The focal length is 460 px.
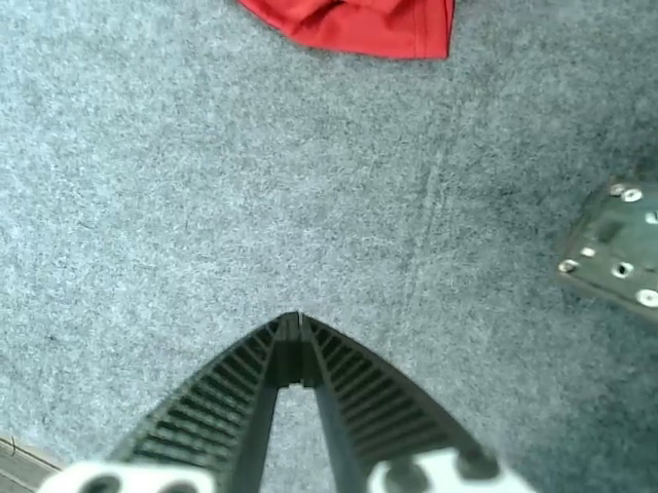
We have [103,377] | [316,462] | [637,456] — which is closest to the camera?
[637,456]

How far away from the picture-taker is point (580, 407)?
235 millimetres

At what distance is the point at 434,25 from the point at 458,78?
0.031 metres

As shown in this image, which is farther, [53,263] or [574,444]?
[53,263]

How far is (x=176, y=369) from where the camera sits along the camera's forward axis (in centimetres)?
29.2

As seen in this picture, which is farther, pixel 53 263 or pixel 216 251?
pixel 53 263

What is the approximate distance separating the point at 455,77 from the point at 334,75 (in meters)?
0.068

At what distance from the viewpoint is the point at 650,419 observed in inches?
8.95

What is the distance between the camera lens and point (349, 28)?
257 mm

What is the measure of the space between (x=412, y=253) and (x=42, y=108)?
10.61 inches

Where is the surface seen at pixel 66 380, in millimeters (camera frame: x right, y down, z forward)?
(-173, 89, 310)

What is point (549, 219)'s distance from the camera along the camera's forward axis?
241 millimetres

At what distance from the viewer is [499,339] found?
24.5 centimetres

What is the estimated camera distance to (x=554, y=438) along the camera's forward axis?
0.236m

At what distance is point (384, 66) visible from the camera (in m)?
0.262

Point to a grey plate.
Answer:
(617, 251)

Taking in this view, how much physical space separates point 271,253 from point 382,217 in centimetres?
6.9

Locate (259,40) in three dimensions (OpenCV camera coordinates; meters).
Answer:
(-0.040, -0.125, 0.281)
